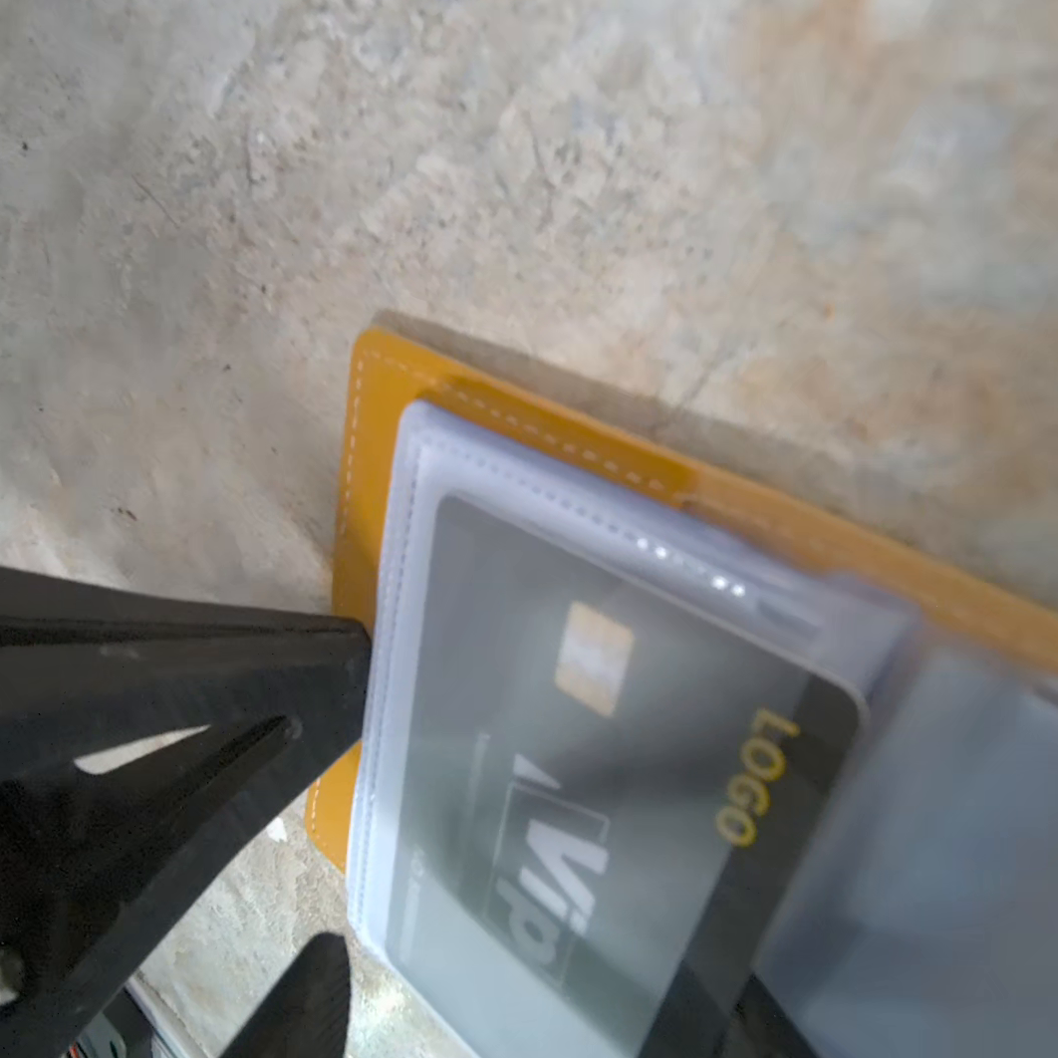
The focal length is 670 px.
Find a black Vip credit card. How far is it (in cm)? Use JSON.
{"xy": [628, 752], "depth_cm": 8.5}
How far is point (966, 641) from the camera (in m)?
0.068
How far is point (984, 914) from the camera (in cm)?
7.3
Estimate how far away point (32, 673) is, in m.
0.086
